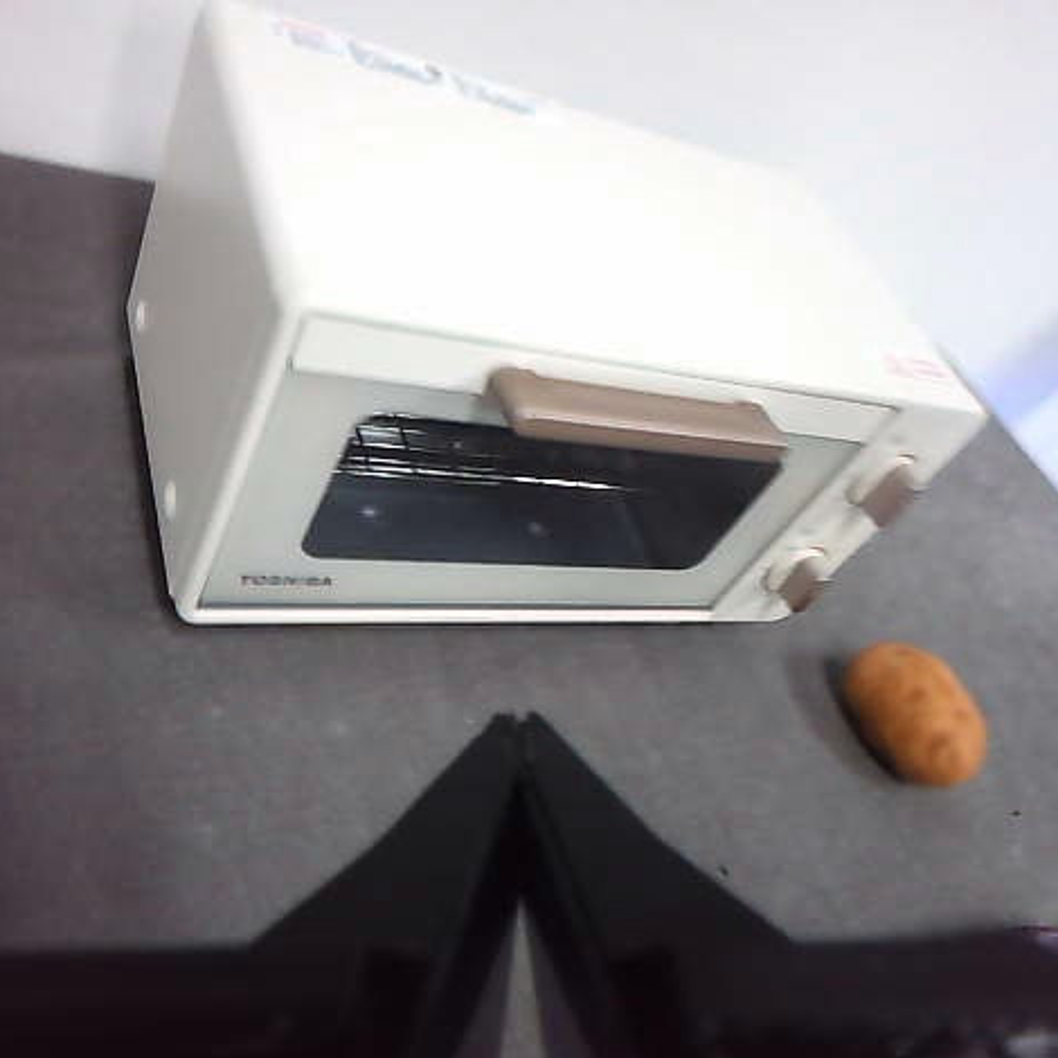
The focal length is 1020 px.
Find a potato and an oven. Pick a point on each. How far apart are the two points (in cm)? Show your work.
Potato: pixel (917, 712), depth ≈ 58.5 cm
Oven: pixel (523, 383), depth ≈ 36.8 cm
Offset in the image plane ≈ 27.4 cm
Depth offset = 58.5 - 36.8 = 21.7 cm
Total distance = √(offset in the image plane² + depth offset²) = √(27.4² + 21.7²) = 35.0 cm
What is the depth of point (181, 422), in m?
0.437
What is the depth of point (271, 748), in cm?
44.8
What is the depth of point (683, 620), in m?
0.579
